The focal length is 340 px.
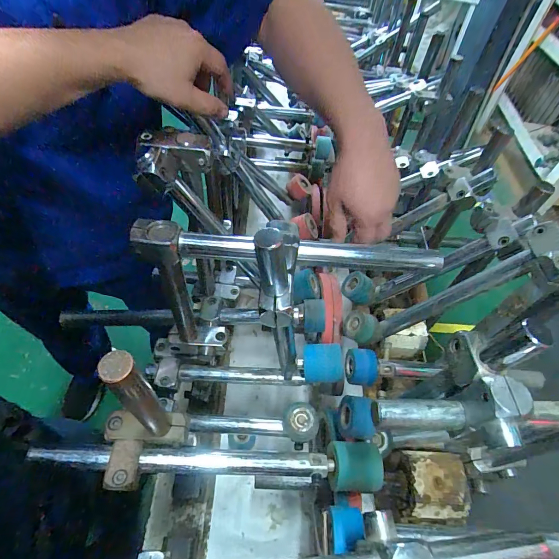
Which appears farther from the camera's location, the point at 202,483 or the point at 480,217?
the point at 202,483

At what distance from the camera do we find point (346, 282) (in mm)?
562

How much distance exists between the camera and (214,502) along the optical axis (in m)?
0.62

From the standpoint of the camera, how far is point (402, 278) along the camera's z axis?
533 millimetres

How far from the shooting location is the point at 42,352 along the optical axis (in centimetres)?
94.4

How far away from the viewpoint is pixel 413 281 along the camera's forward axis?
1.714 ft

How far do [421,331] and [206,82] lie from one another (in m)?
0.52

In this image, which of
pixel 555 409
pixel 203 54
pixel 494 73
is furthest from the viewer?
pixel 494 73

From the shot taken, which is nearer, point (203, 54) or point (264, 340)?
point (203, 54)

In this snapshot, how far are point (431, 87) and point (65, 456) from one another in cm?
86.9

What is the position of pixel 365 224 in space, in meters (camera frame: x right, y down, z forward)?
(0.106, -0.068, 0.422)

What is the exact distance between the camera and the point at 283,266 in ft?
1.10

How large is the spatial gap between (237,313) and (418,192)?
42.9 cm

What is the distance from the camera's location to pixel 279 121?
2.952 feet

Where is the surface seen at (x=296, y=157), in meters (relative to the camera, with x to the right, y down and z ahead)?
(0.041, -0.288, 0.806)

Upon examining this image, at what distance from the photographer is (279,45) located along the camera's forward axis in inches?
34.14

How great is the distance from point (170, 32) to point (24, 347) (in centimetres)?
90.8

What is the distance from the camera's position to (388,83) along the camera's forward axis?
859 mm

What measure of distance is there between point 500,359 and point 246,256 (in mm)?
234

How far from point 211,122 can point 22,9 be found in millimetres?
240

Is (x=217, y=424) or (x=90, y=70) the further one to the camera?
(x=217, y=424)

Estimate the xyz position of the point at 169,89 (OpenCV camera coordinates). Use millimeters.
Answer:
(-133, -229, 415)

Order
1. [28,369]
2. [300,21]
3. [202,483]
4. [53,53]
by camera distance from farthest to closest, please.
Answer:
[28,369]
[300,21]
[202,483]
[53,53]
